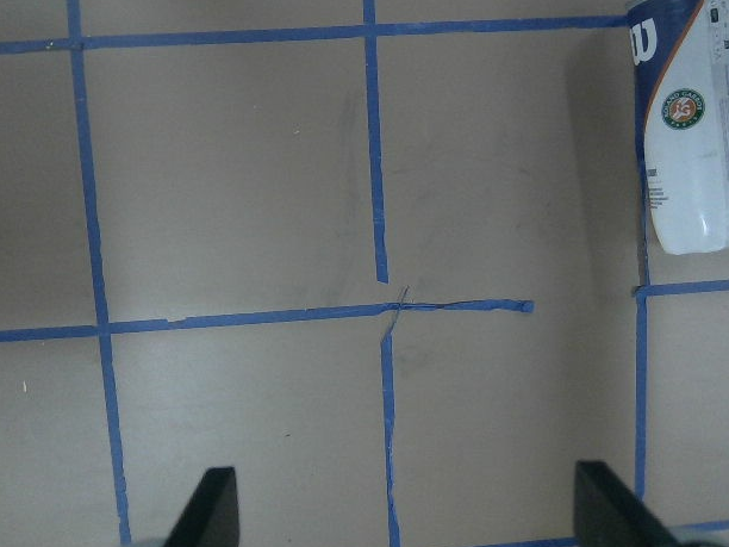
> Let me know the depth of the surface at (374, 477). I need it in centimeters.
50.0cm.
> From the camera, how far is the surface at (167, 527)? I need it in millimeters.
489mm.
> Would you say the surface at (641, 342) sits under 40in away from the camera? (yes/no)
Yes.
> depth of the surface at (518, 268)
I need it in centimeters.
49.6cm.
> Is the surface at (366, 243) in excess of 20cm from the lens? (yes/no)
Yes.
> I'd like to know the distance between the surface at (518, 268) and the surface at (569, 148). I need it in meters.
0.115m.
